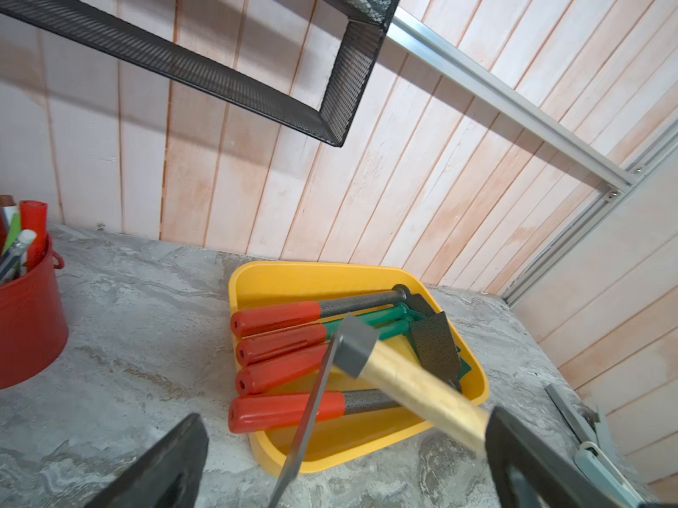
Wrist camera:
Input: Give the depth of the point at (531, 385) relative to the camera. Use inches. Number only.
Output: 22.0
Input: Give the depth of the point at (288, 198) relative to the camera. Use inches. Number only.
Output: 19.2
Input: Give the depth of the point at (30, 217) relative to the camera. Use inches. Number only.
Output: 9.2
